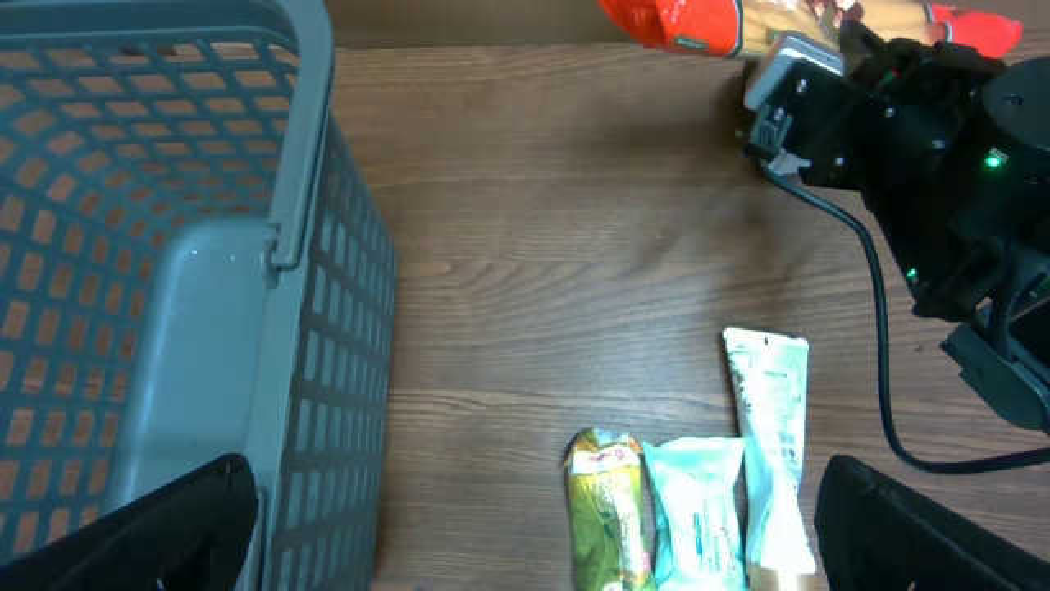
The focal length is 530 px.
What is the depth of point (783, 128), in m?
0.32
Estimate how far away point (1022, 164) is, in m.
0.21
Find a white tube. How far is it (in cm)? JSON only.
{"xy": [766, 355], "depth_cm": 45.3}
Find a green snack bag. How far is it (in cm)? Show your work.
Pixel: (602, 462)
Endpoints: (570, 514), (640, 507)
Size in the image = sqrt((640 - 570)^2 + (514 - 507)^2) = 70 px
True size ≈ 5.7 cm
Depth = focal length * true size / size in the image = 530 * 5.7 / 70 = 43.2 cm
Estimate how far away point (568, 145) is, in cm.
54.7
